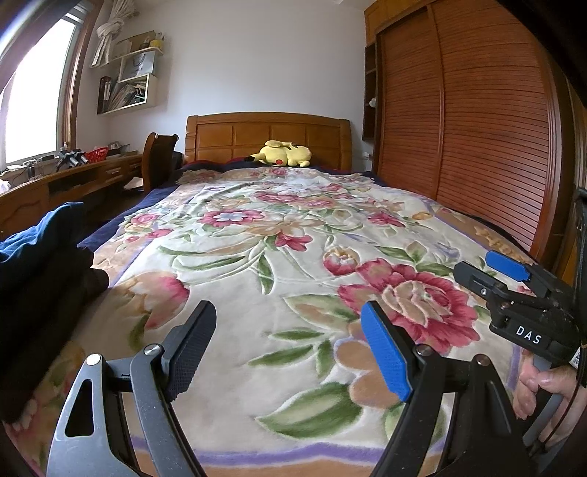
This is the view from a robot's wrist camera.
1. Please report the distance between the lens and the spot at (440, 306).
About 31.7 cm.
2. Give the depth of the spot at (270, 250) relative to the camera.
About 49.7 cm.
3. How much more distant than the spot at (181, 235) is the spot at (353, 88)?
About 112.6 cm.
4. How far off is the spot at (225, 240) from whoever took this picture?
About 53.4 cm.
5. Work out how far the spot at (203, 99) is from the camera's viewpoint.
About 155.3 cm.
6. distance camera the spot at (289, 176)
About 144.9 cm.
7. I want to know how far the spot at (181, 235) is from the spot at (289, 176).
About 104.2 cm.
